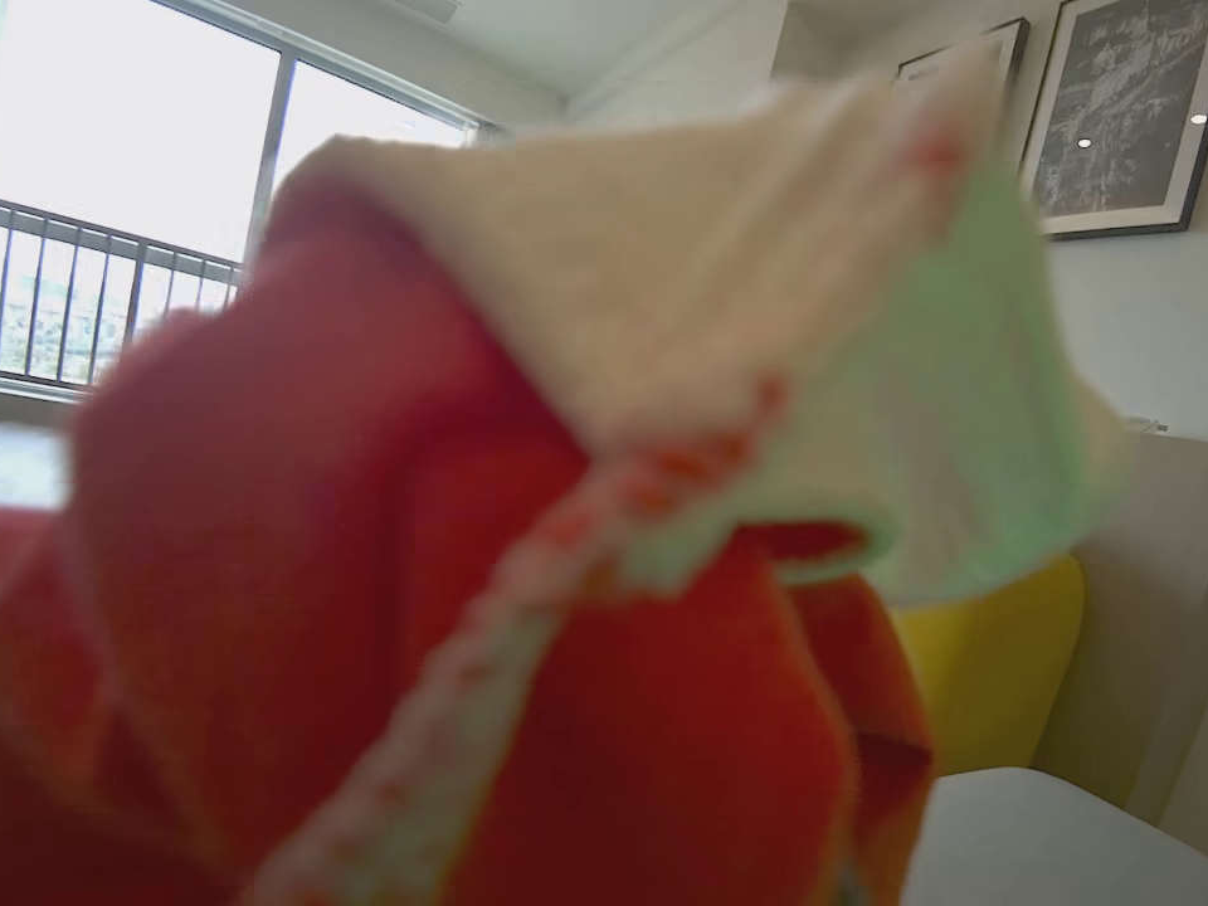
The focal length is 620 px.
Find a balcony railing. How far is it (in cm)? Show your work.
Position in the image: (78, 281)
Opposite edges: (72, 389), (114, 229)
Apparent size = √((114 − 72)² + (389 − 229)²) = 165 px
Physical size ≈ 71.8 cm
Distance = focal length × physical size / apparent size = 620 × 71.8 / 165 = 269.8 cm
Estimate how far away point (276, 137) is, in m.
2.88
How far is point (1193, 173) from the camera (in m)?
1.22
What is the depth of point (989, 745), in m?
0.87
